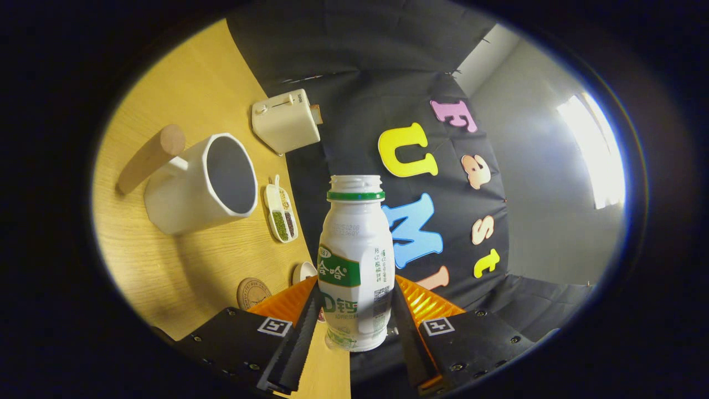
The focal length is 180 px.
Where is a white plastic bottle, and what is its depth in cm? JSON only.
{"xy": [355, 251], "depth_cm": 10.1}
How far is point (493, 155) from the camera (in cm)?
105.6
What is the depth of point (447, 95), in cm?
108.2
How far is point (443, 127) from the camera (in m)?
1.030
